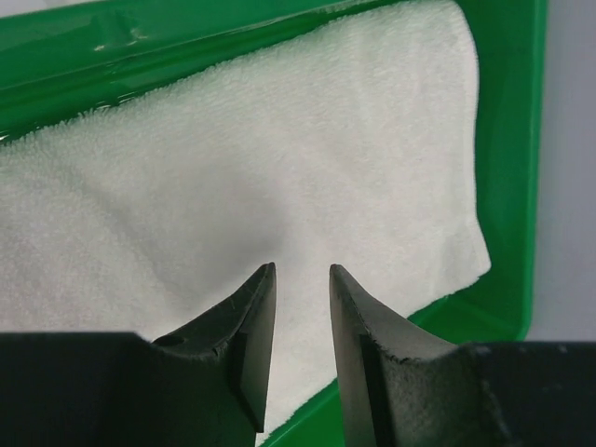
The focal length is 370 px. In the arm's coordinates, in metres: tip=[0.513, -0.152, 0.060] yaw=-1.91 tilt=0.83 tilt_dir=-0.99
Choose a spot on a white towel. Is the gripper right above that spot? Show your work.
White towel: at (315, 151)
Where the gripper would land: (268, 254)
Gap right in the image ≈ 0.024 m
Gap up in the image ≈ 0.047 m
Image right, in the arm's axes = (cos(yaw), sin(yaw)) = (cos(-1.91), sin(-1.91)) = (-0.333, -0.943)
Image up, in the arm's axes = (-sin(yaw), cos(yaw)) = (0.943, -0.333)
Move = gap right * image right + gap up * image up = 0.024 * (-0.333, -0.943) + 0.047 * (0.943, -0.333) = (0.036, -0.038) m
Goal = tip + move = (0.513, -0.152) + (0.036, -0.038) = (0.549, -0.190) m
Length of the move = sqrt(0.036^2 + (-0.038)^2) = 0.052 m
Lined up (within 0.02 m)? 0.052 >= 0.02, so no
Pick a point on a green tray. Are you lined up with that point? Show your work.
Green tray: at (75, 60)
Where the gripper would land: (268, 254)
Gap right in the image ≈ -0.068 m
Gap up in the image ≈ 0.077 m
Image right, in the arm's axes = (cos(yaw), sin(yaw)) = (cos(-1.91), sin(-1.91)) = (-0.333, -0.943)
Image up, in the arm's axes = (-sin(yaw), cos(yaw)) = (0.943, -0.333)
Move = gap right * image right + gap up * image up = -0.068 * (-0.333, -0.943) + 0.077 * (0.943, -0.333) = (0.095, 0.038) m
Goal = tip + move = (0.513, -0.152) + (0.095, 0.038) = (0.608, -0.114) m
Length of the move = sqrt(0.095^2 + 0.038^2) = 0.102 m
Lined up (within 0.02 m)? 0.102 >= 0.02, so no
